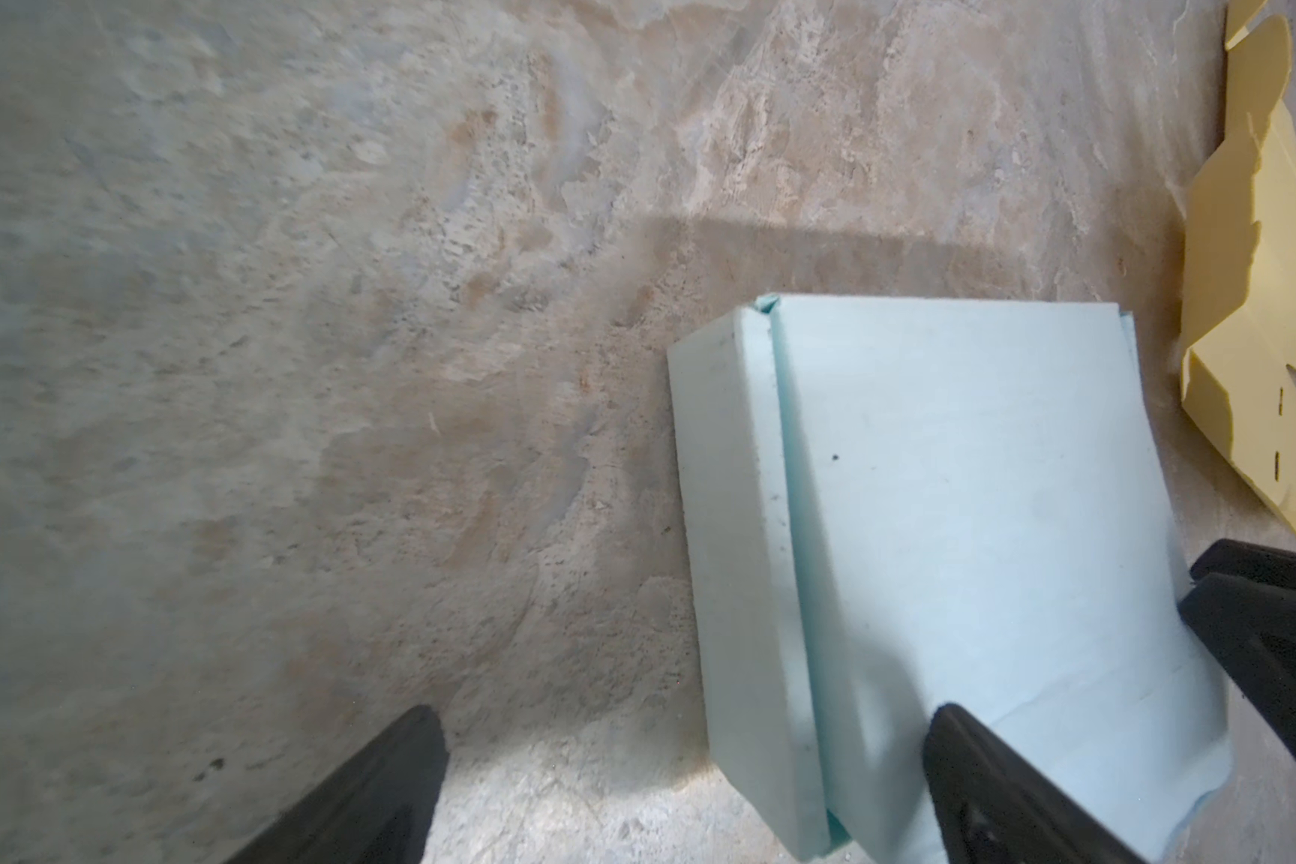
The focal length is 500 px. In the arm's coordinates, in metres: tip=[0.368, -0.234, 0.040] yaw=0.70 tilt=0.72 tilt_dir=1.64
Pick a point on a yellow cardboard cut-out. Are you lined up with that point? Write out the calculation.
Yellow cardboard cut-out: pixel (1270, 256)
Going straight down, the gripper lands at: (614, 677)
Error right in the image: about 0.269 m
Error up in the image: about 0.133 m
Image right, in the arm's axes = (cos(yaw), sin(yaw)) = (cos(0.70), sin(0.70)) = (0.765, 0.644)
Image up, in the arm's axes = (-sin(yaw), cos(yaw)) = (-0.644, 0.765)
Move = error right * image right + error up * image up = 0.269 * (0.765, 0.644) + 0.133 * (-0.644, 0.765) = (0.120, 0.275) m
Goal = tip + move = (0.368, -0.234) + (0.120, 0.275) = (0.488, 0.041) m
Length of the move = sqrt(0.120^2 + 0.275^2) = 0.300 m
Lined up (within 0.02 m)? 0.300 >= 0.02, so no
